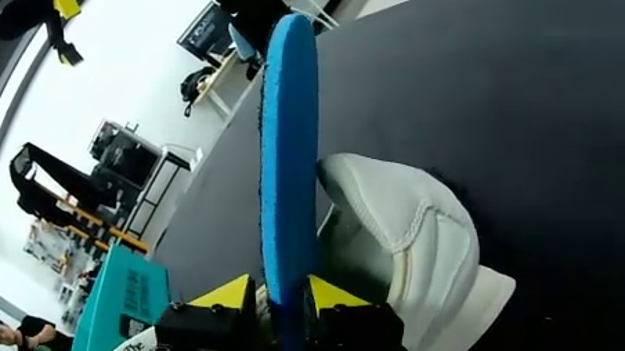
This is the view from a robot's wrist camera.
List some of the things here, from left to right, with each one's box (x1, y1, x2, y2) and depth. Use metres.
1. black computer monitor: [178, 3, 232, 59]; 2.721 m
2. white desk: [194, 50, 239, 120]; 2.386 m

